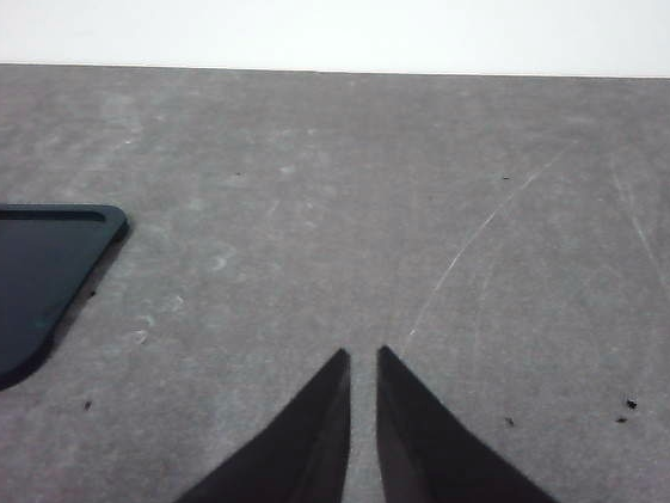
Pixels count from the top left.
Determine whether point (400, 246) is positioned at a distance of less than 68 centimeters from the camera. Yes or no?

yes

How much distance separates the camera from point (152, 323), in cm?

Depth: 30.5 centimeters.

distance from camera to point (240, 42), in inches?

Looks like 26.3 inches.

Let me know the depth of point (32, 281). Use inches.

That's 12.9 inches.

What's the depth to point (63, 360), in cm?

Around 28.3 centimeters.

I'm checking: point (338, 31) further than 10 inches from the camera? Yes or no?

yes

